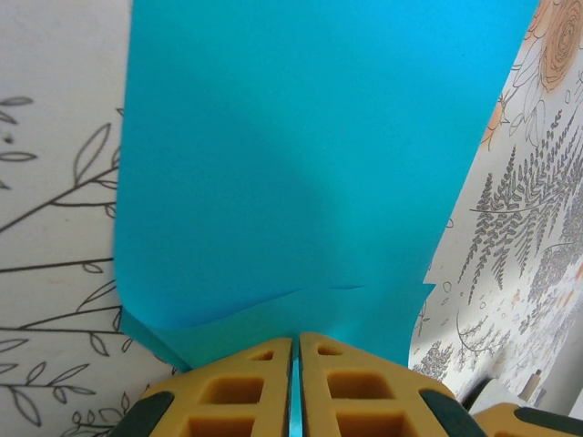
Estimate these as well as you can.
The camera is separated from the point at (265,288) by eight centimetres.
From where the picture was taken, the point at (339,24) is about seven centimetres away.
Measured from the camera, the sheet located at (309,182) is eight centimetres away.
